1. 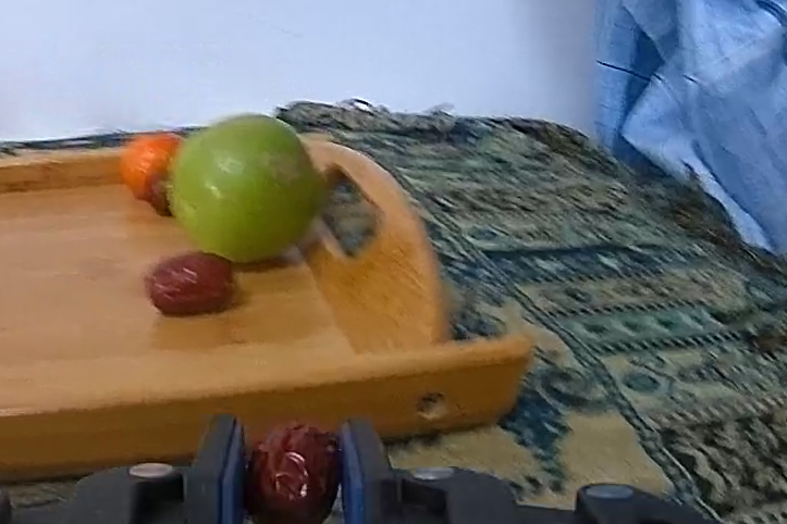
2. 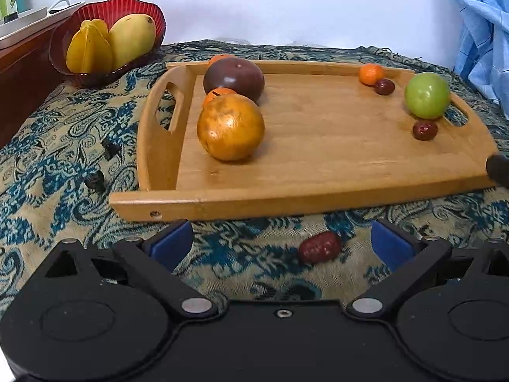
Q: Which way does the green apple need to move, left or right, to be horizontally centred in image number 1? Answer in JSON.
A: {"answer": "right"}
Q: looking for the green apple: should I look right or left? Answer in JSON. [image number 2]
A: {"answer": "right"}
